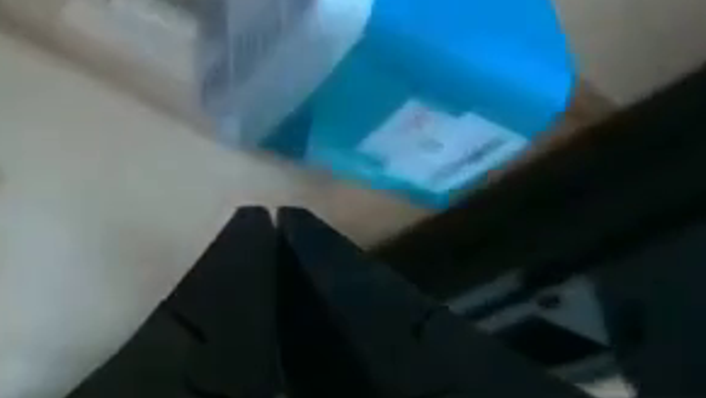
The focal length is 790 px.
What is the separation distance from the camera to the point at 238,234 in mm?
96

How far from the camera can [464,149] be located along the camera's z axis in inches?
4.20

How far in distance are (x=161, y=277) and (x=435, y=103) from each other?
4.55 inches

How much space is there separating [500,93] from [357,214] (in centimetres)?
8.2

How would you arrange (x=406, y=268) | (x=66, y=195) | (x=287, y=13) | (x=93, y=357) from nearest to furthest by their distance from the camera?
1. (x=287, y=13)
2. (x=66, y=195)
3. (x=406, y=268)
4. (x=93, y=357)

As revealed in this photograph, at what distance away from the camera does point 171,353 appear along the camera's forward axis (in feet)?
0.214

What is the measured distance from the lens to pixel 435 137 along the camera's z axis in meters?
0.104

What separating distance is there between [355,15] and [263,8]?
0.046 ft

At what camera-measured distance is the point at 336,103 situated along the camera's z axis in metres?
0.096

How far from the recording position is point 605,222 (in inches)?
6.31

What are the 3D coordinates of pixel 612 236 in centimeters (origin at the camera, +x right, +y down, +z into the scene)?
(4.7, 0.6, 15.9)

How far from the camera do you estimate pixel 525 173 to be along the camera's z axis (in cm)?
17.1

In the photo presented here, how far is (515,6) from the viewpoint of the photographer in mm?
104

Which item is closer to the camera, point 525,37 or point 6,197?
point 525,37

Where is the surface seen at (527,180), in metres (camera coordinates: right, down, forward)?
(0.035, -0.004, 0.171)

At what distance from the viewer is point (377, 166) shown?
108 mm

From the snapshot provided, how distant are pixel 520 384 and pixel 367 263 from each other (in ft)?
0.088

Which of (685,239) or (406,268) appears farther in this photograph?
(406,268)

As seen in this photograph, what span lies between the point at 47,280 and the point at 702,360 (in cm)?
14.0

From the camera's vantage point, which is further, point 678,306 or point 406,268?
point 406,268

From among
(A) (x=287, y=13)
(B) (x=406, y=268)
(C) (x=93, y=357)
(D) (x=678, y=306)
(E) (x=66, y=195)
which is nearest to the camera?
(A) (x=287, y=13)

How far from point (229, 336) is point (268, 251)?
2.2 cm

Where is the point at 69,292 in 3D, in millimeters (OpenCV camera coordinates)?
(-72, 24, 195)
